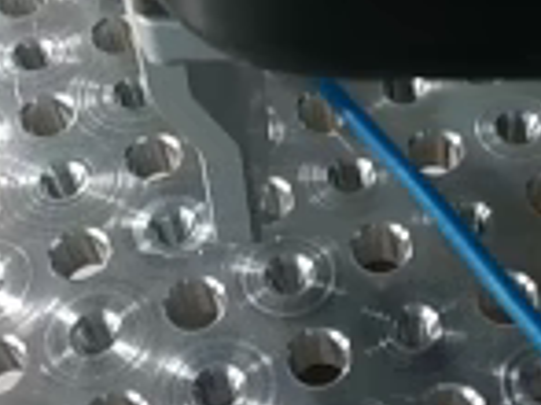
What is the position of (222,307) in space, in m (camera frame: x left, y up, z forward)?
(0.007, -0.015, 0.164)

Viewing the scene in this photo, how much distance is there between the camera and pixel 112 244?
0.171 metres

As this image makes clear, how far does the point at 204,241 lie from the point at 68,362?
0.026 m

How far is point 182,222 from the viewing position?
17.2 cm

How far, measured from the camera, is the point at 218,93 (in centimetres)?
14.4

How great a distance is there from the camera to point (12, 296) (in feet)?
0.549

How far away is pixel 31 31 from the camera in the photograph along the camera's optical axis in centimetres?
19.8

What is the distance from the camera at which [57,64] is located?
0.193m

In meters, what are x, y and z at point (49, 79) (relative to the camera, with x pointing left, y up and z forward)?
(0.037, 0.021, 0.191)

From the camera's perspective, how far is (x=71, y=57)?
0.194 meters

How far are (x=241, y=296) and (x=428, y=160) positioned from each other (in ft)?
0.125

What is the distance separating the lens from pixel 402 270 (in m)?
0.163

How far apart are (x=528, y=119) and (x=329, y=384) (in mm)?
56

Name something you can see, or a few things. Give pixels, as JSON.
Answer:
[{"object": "cable", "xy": [506, 303]}]
